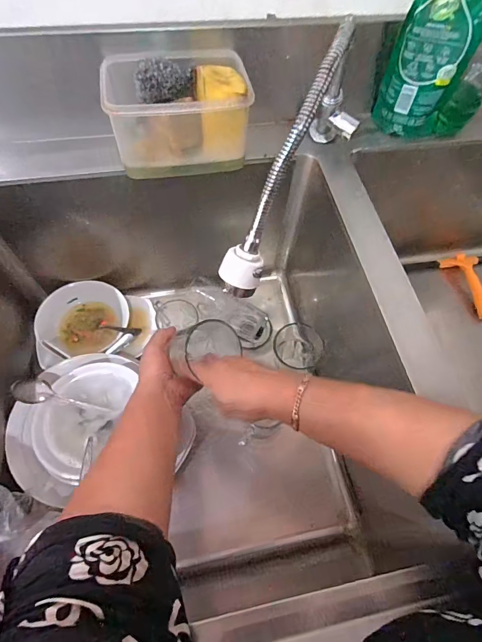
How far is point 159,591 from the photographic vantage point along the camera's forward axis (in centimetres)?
25.7

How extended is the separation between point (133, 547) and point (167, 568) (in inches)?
1.23

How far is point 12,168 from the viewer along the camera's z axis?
508mm

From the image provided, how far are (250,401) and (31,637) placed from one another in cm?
23.5

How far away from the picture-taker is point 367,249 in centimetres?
44.7

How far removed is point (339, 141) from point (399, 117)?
9.2 centimetres

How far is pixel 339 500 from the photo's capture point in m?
0.56

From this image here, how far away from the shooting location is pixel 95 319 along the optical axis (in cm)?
68.9

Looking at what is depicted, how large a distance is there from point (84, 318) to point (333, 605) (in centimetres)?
57.6

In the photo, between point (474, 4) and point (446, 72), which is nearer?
point (474, 4)

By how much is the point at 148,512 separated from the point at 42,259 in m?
0.48

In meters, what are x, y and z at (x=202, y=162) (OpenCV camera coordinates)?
(-0.052, -0.210, 0.482)

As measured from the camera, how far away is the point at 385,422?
1.039 feet

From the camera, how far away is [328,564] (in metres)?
0.53

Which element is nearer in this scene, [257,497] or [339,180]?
[339,180]

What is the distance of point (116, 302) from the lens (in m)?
0.68

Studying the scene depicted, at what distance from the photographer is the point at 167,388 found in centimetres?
43.4

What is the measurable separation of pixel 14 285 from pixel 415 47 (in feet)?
2.21

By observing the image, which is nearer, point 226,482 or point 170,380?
point 170,380

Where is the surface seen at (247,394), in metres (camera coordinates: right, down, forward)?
(0.007, 0.077, 0.378)

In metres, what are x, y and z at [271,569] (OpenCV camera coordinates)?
(0.045, 0.371, 0.542)

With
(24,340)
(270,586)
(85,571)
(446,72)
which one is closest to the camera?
(85,571)

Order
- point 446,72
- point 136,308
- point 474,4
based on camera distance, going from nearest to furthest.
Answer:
point 474,4 → point 446,72 → point 136,308
